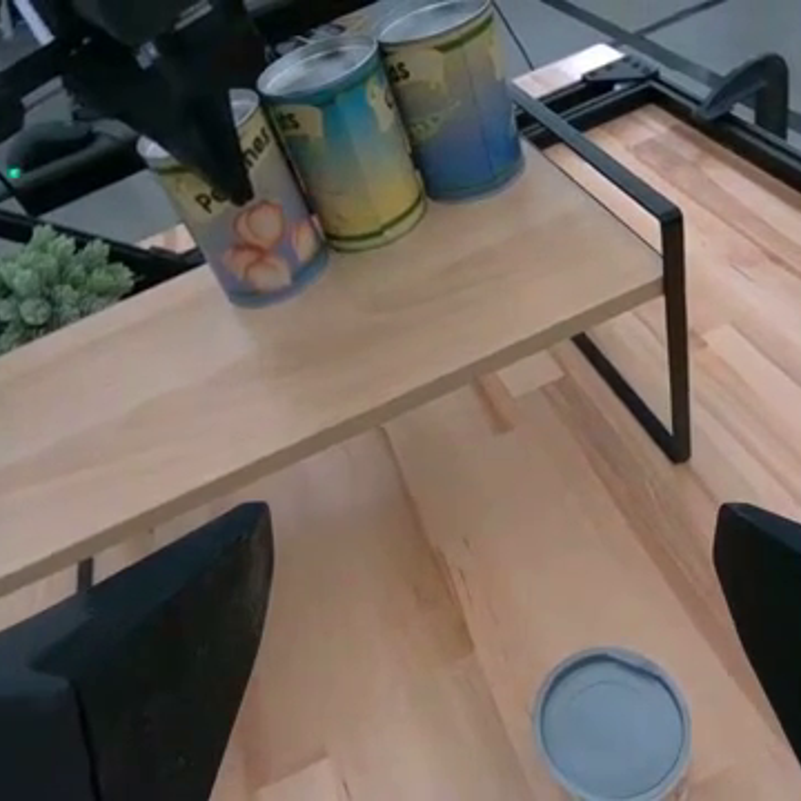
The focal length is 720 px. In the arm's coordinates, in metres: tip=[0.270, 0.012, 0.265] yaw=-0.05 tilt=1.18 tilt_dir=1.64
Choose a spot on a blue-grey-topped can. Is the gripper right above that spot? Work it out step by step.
Blue-grey-topped can: pixel (439, 43)
Spot straight below the gripper: below the image
Gap right in the image ≈ -0.017 m
Gap up in the image ≈ 0.322 m
Image right, in the arm's axes = (cos(yaw), sin(yaw)) = (cos(-0.05), sin(-0.05)) = (0.999, -0.050)
Image up, in the arm's axes = (-sin(yaw), cos(yaw)) = (0.050, 0.999)
Move = gap right · image right + gap up · image up = -0.017 · (0.999, -0.050) + 0.322 · (0.050, 0.999) = (-0.001, 0.323) m
Goal = tip + move = (0.270, 0.012) + (-0.001, 0.323) = (0.269, 0.335) m
Distance to move = √((-0.001)² + 0.323²) = 0.323 m
Lined up (within 0.02 m)? 0.323 ≥ 0.02, so no
